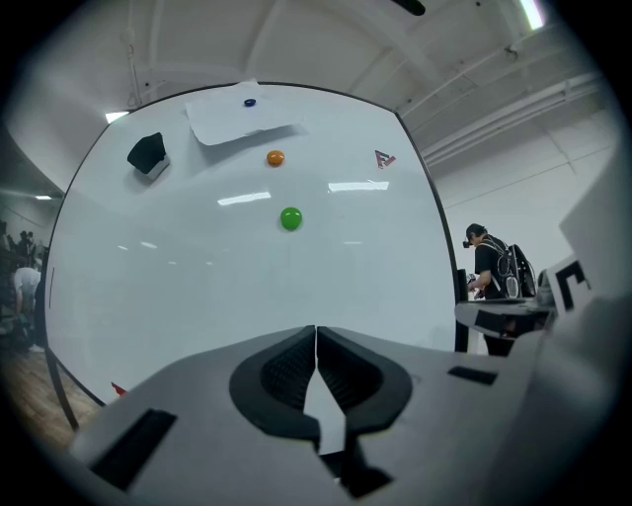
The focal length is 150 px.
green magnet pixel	(290, 219)
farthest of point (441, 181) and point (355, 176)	point (441, 181)
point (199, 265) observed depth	168 mm
